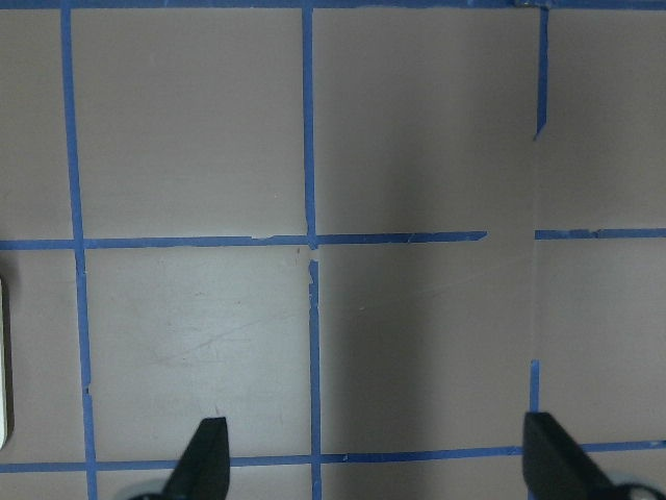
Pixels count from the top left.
> i need the depth for the spot at column 381, row 422
about 52.3 cm
> I want to know how far the spot at column 8, row 89 is from the camera.
about 47.7 cm
> What's the spatial distance between the spot at column 381, row 422 and the spot at column 8, row 89?
about 51.2 cm
> Estimate the distance between the camera and the spot at column 354, row 77.
about 49.0 cm
> How far is the spot at column 376, row 341 from where the picture was taken?
about 51.5 cm
